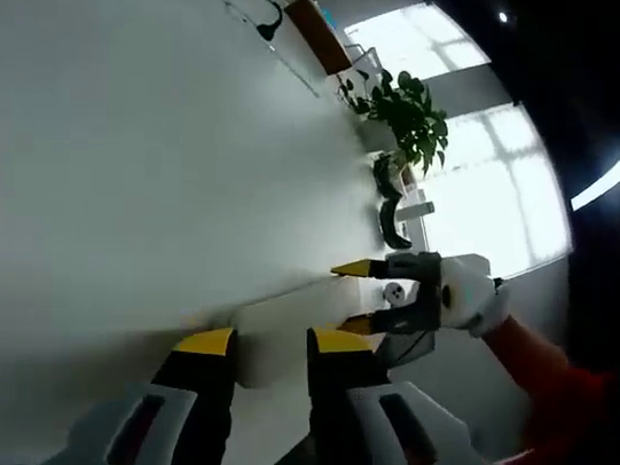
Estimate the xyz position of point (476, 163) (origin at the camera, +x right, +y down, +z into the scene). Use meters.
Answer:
(1.862, -0.714, 2.136)

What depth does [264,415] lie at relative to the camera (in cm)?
15.8

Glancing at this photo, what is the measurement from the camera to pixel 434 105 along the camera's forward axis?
7.866 ft

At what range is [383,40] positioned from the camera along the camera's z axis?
2.919 metres

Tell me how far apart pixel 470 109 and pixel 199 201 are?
10.529ft

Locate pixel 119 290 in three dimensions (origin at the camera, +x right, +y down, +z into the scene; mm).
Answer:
(-96, 32, 94)

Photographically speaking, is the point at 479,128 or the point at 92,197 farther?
the point at 479,128

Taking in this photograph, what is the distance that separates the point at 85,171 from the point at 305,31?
2.710ft

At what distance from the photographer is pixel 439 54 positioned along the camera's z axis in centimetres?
246.6

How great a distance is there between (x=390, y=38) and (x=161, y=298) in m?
4.438

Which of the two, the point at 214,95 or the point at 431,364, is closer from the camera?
the point at 214,95

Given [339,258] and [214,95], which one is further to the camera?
[339,258]

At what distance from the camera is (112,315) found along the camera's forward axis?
87 millimetres

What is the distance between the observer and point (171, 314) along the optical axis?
0.391 ft

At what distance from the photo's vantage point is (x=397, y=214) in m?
1.193

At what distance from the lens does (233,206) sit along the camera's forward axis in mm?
186

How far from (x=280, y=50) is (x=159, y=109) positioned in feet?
1.194

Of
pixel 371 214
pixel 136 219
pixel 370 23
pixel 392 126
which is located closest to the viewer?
pixel 136 219

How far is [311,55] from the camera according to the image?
1.974ft

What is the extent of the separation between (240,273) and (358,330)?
158mm

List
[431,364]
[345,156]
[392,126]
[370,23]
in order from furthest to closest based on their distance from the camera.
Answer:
1. [370,23]
2. [431,364]
3. [392,126]
4. [345,156]

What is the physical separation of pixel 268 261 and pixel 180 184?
103mm

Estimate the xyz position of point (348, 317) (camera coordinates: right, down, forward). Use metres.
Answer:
(0.047, 0.100, 0.272)
